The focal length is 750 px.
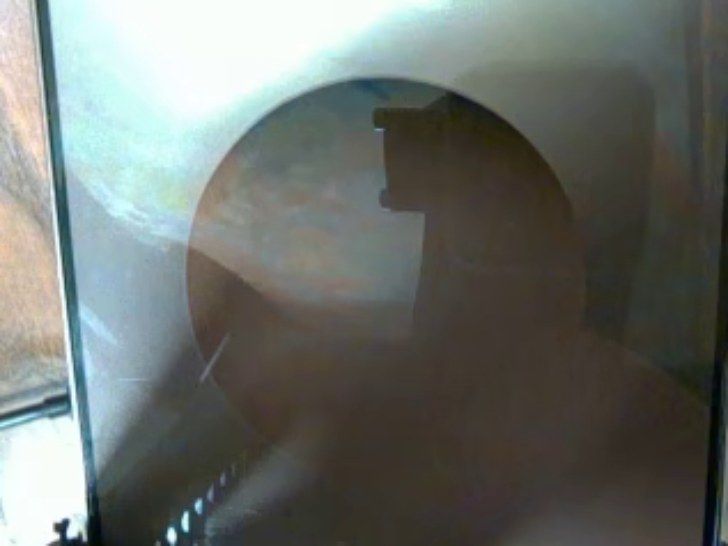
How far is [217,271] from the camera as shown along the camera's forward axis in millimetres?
89

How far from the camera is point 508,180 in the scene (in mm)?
84

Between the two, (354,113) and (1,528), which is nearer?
(354,113)

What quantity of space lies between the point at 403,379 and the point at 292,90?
1.38 inches

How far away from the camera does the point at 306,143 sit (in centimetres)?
8.5

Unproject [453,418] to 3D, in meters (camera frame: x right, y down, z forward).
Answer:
(0.011, 0.017, 0.088)

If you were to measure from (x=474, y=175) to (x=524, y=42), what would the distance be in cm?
1.5

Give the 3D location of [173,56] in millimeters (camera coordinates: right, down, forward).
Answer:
(-20, -23, 83)

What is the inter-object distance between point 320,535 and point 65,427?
7.43 inches

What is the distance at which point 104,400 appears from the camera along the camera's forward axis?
0.302 feet

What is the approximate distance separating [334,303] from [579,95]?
3.6 centimetres

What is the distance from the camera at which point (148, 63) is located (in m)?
0.083

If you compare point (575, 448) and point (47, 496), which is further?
point (47, 496)

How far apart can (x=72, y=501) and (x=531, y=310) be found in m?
0.249

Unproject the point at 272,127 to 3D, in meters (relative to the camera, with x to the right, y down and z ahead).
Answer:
(-0.010, -0.016, 0.085)

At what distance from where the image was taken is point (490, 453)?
8.7 centimetres

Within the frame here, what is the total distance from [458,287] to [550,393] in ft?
0.055

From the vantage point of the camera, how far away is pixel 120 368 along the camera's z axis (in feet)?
0.300

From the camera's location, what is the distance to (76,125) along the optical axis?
0.282ft

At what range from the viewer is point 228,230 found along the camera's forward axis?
8.8cm
